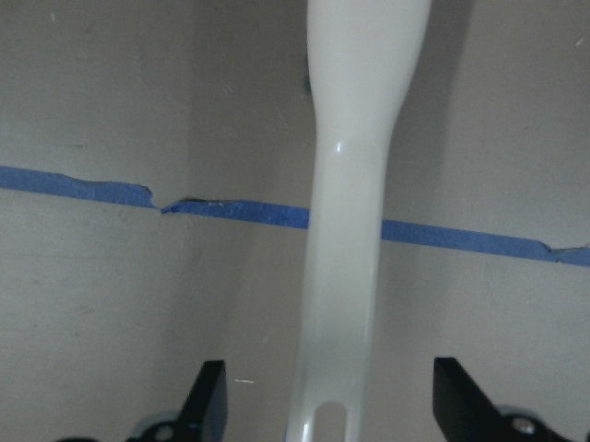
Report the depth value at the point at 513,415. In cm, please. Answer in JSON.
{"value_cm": 11.0}
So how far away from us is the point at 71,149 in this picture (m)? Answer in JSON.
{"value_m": 0.184}
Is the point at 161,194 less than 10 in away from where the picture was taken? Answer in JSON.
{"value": true}
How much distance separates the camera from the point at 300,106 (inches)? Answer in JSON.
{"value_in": 7.3}
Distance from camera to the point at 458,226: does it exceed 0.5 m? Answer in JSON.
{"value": false}
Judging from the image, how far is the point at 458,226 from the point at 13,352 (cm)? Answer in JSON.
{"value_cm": 22.5}
